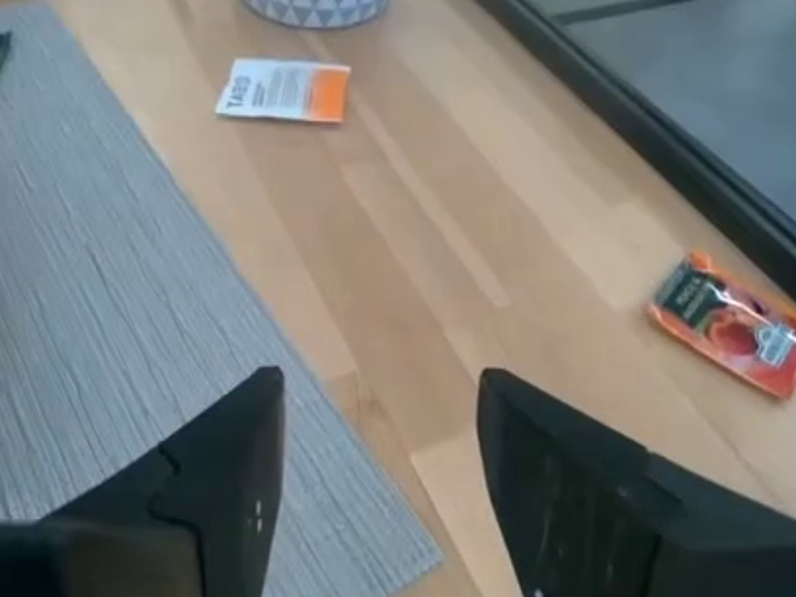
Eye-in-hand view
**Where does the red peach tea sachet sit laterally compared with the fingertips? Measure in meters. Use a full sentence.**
The side-to-side move that centers the gripper on the red peach tea sachet is 0.206 metres right.

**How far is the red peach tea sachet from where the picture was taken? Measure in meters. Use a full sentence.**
By my estimate, the red peach tea sachet is 0.325 metres from the camera.

